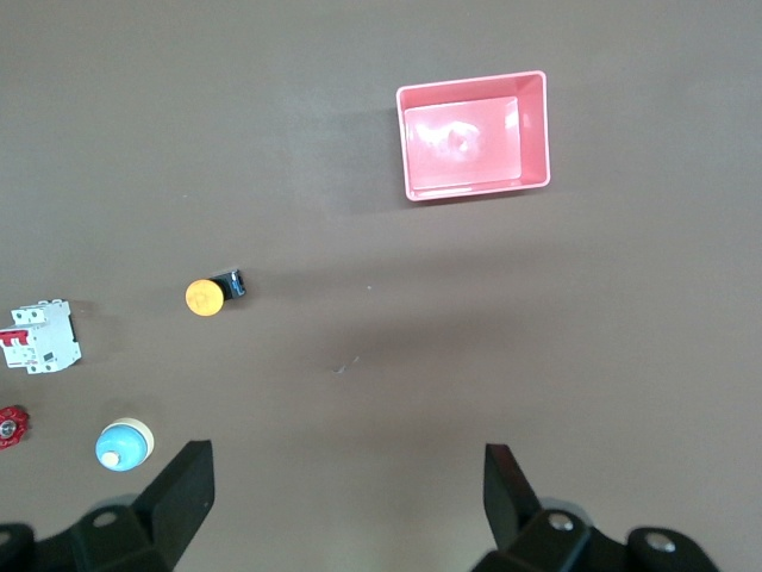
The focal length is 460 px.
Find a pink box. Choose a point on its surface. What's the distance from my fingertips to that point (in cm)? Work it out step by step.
Where the fingertips would meet: pixel (353, 455), depth: about 16.4 cm
Pink box: pixel (474, 134), depth: about 51.4 cm
Ahead = object depth - fingertip depth = 51.4 - 16.4 = 35.0 cm
Right of the fingertips: about 11.2 cm
Down from the fingertips: about -23.2 cm
Straight-line distance = sqrt(ahead^2 + right^2 + down^2) = sqrt(35.0^2 + 11.2^2 + (-23.2)^2) = 43.5 cm
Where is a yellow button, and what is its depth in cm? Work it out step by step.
Position in the image: (205, 298)
Edges: (186, 297), (223, 297)
Apparent size = 223 - 186 = 37 px
True size: about 3.8 cm
Depth = focal length * true size / apparent size = 460 * 3.8 / 37 = 47.2 cm
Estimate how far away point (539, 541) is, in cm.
9.7
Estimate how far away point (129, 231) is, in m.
0.540
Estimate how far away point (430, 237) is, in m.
0.541
